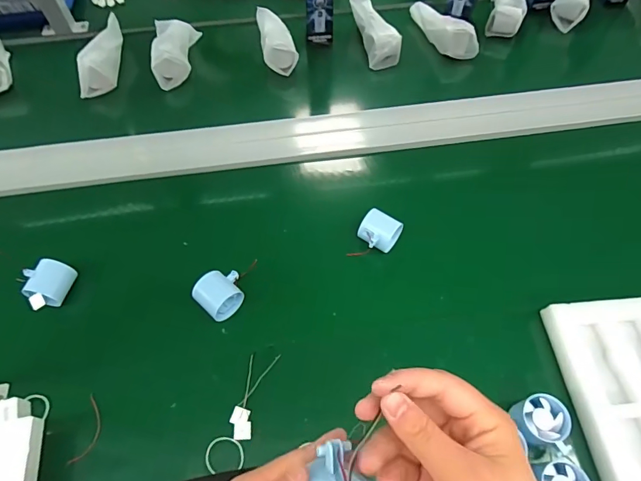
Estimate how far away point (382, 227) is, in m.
0.655
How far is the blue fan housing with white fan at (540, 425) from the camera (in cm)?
51.7
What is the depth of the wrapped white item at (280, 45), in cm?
94.5
